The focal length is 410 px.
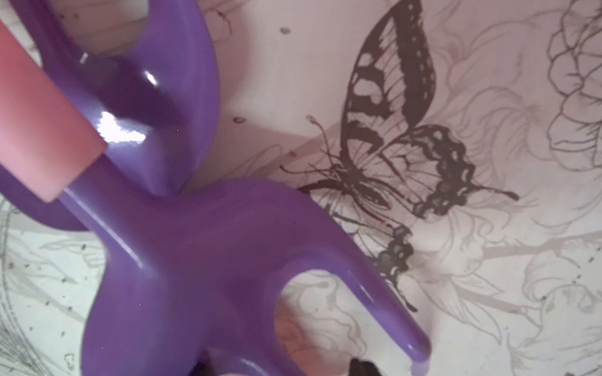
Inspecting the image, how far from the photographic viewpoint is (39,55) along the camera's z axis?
9.4cm

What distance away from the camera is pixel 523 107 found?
0.372 feet

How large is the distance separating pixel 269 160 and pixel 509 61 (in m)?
0.07

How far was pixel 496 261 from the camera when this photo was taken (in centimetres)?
13.2

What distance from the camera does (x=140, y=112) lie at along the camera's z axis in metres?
0.10

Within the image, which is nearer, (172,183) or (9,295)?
(172,183)

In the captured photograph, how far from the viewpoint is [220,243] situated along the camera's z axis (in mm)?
93

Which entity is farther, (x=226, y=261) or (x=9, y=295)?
(x=9, y=295)

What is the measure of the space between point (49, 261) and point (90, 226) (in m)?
0.05

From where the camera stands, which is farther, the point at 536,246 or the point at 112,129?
the point at 536,246

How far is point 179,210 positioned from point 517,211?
98 millimetres

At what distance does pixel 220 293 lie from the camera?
0.305 feet

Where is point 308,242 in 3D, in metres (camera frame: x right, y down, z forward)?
(0.001, 0.012, 0.104)

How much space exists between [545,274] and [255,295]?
0.10 meters

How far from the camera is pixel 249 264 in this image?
0.10 m

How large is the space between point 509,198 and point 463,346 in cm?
5.1

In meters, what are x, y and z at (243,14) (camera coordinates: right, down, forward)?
(-0.015, -0.040, 0.098)

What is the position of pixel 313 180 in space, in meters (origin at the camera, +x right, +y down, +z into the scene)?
(0.003, -0.002, 0.116)

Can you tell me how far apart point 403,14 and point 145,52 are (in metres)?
0.06

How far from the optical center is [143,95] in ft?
0.31

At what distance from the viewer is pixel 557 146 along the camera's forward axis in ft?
0.39
